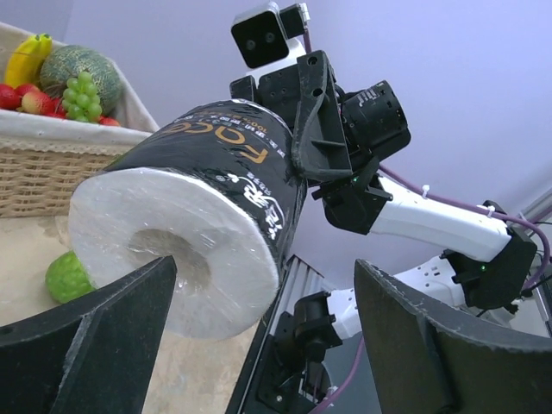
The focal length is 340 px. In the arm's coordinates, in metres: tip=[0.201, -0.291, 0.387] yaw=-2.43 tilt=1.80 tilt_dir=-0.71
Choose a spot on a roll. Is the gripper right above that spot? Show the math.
Roll: at (208, 194)
Where the gripper would land: (262, 265)
Gap right in the image ≈ -0.035 m
Gap up in the image ≈ -0.001 m
Image right, in the arm's axes = (cos(yaw), sin(yaw)) = (cos(-2.43), sin(-2.43)) = (-0.757, -0.653)
Image up, in the arm's axes = (-sin(yaw), cos(yaw)) = (0.653, -0.757)
Move = gap right × image right + gap up × image up = -0.035 × (-0.757, -0.653) + (-0.001) × (0.653, -0.757) = (0.026, 0.024) m
Target = tip + move = (0.201, -0.291) + (0.026, 0.024) = (0.227, -0.267) m
Distance to move = √(0.026² + 0.024²) = 0.035 m
Lined up (within 0.02 m)? 0.035 ≥ 0.02, so no
